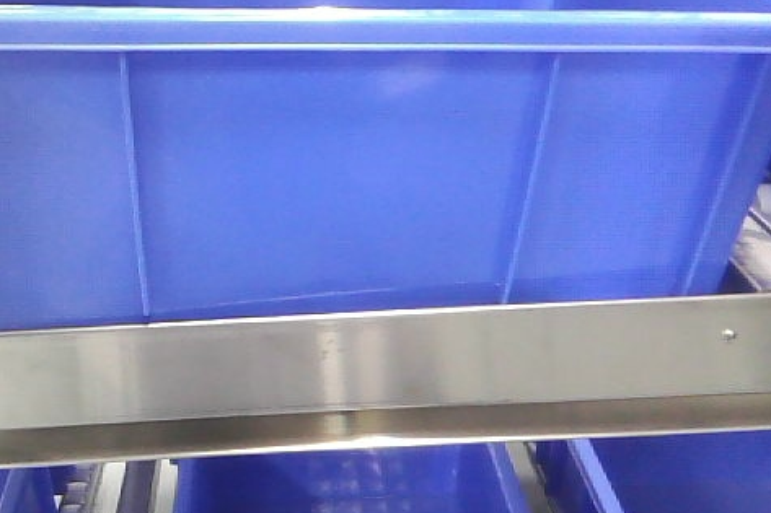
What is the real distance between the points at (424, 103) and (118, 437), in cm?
27.6
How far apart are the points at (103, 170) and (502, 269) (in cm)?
21.2
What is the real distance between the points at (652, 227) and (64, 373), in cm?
32.7
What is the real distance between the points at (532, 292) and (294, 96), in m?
0.175
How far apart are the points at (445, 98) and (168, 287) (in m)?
0.169
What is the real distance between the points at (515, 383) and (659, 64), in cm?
18.5
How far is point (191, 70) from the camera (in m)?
0.358
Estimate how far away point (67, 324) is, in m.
0.424
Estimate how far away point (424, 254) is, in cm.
41.9
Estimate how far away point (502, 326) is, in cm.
43.5
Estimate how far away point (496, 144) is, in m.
0.389
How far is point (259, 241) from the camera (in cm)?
40.8
